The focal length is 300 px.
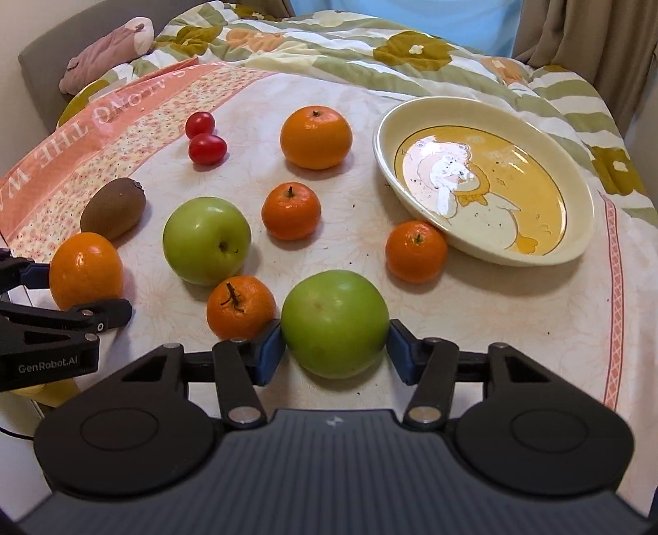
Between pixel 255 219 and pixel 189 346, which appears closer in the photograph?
pixel 189 346

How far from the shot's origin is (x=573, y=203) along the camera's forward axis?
0.20 meters

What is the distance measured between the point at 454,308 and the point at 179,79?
0.47 m

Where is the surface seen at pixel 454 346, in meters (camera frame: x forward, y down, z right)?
(0.090, 0.030, 0.039)

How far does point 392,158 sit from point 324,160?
0.05 metres

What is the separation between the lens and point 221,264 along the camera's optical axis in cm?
16.3

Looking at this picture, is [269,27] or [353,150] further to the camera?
[269,27]

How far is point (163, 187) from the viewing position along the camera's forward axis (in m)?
0.24

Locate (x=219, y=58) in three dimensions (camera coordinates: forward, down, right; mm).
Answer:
(856, -676, -396)

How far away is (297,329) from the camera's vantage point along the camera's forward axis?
11.9cm

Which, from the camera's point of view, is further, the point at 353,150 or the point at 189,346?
the point at 353,150

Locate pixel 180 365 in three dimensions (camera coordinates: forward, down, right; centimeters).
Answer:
(7.7, 3.2, -4.4)

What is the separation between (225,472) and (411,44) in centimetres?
104.5

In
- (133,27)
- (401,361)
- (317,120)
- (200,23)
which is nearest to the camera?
(401,361)

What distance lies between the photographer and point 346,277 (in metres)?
0.13

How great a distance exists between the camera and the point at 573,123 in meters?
0.66

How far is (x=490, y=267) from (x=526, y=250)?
0.03 metres

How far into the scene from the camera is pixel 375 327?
119mm

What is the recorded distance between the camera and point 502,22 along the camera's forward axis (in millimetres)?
917

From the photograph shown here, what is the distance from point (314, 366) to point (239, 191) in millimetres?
162

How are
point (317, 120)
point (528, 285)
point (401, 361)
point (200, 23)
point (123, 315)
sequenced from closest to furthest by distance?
point (401, 361), point (123, 315), point (528, 285), point (317, 120), point (200, 23)

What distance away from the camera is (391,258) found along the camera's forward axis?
17.8 cm

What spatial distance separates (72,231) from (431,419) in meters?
0.32
